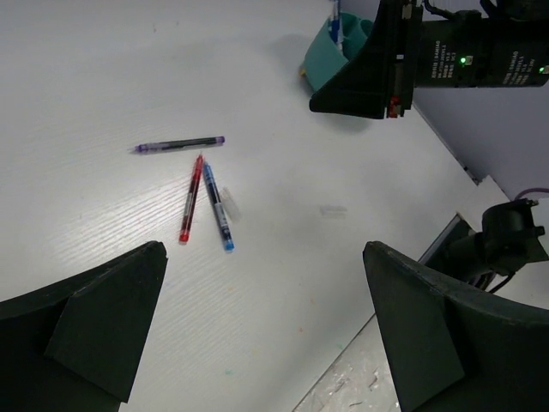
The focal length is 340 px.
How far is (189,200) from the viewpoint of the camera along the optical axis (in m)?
0.387

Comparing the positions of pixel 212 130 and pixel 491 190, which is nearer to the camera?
pixel 212 130

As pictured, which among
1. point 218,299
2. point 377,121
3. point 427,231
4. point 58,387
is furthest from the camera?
point 377,121

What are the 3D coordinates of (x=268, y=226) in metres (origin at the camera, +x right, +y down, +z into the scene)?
(-0.010, 0.019, 0.428)

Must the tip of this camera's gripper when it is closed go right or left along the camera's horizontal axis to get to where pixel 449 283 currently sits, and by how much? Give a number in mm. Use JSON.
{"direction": "right", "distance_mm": 54}

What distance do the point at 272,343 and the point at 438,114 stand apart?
0.657 metres

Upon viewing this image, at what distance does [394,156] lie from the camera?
616 mm

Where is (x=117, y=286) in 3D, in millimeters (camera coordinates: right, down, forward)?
(-51, 24, 106)

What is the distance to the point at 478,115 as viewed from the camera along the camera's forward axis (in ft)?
2.332

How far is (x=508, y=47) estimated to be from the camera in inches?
10.30

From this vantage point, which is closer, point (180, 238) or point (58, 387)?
point (58, 387)

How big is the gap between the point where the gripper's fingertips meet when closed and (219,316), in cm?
23.2

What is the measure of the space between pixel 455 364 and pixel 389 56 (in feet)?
0.887

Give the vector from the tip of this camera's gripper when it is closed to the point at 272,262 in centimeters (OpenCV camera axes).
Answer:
(0.0, 4.6, 26.0)

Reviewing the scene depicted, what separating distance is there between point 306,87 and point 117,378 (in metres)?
0.554

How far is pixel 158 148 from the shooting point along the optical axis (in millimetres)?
397

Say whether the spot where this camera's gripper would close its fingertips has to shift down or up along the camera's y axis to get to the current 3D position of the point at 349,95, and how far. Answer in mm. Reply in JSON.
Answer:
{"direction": "up", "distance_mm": 127}

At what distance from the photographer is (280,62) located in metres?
0.576

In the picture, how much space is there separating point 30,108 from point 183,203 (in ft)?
0.608

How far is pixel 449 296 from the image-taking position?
3.26 inches

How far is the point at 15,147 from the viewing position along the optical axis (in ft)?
1.078

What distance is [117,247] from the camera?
0.334 metres

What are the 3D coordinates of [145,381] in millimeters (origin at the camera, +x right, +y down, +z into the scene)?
(-119, 153, 299)

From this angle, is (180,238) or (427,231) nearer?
(180,238)

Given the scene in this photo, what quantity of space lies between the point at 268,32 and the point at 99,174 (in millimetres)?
408

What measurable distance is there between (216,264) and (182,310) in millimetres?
62

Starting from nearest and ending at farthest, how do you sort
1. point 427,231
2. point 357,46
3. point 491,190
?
point 357,46, point 427,231, point 491,190
